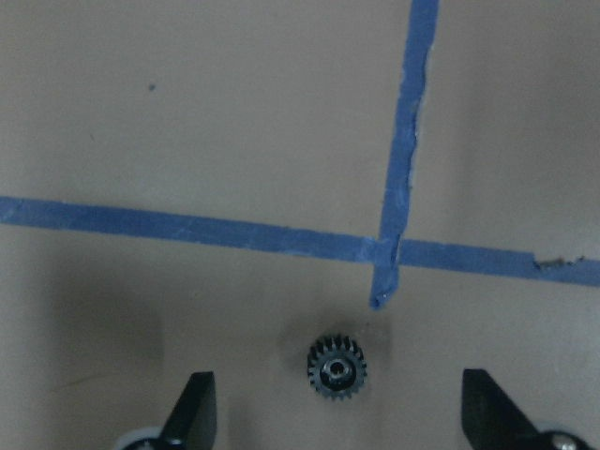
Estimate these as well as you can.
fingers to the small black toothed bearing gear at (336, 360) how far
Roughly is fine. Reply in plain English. Straight-line range from the fingertips to the small black toothed bearing gear at (336, 360): 1 centimetre.
